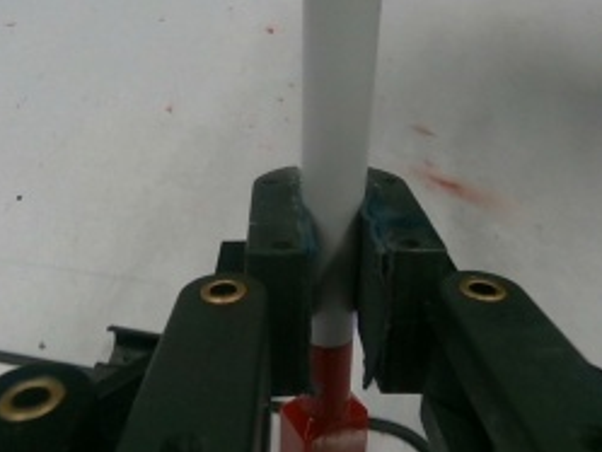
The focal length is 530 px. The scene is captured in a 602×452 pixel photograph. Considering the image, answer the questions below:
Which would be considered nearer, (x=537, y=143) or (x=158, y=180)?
(x=158, y=180)

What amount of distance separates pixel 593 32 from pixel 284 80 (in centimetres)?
16.9

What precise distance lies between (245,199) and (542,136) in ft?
0.415

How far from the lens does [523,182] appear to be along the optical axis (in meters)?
0.199

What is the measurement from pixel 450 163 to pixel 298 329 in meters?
0.146

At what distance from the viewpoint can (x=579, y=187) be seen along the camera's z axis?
7.81 inches

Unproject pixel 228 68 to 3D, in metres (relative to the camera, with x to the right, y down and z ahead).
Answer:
(-0.033, -0.071, 0.242)

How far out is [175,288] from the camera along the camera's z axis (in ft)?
0.527

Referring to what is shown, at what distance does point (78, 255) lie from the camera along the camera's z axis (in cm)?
16.8

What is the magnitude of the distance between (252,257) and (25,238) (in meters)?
0.126

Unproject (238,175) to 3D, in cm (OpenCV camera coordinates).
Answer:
(-2.3, -1.9, 19.5)

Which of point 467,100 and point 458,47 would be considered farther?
point 458,47

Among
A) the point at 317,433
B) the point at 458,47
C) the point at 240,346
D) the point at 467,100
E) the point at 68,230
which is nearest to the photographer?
the point at 240,346

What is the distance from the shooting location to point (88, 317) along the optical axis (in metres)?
0.152

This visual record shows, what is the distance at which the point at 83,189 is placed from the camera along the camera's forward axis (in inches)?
7.37

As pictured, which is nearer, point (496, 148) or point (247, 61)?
point (496, 148)

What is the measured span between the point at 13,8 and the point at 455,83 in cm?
22.5

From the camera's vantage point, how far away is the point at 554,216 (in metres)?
0.188

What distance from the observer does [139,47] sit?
25.1 centimetres

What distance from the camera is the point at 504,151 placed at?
0.211 meters

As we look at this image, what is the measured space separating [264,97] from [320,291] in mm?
151

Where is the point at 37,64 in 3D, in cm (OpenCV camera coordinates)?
(-12.0, -7.3, 23.9)

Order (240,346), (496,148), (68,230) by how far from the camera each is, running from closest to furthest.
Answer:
(240,346)
(68,230)
(496,148)
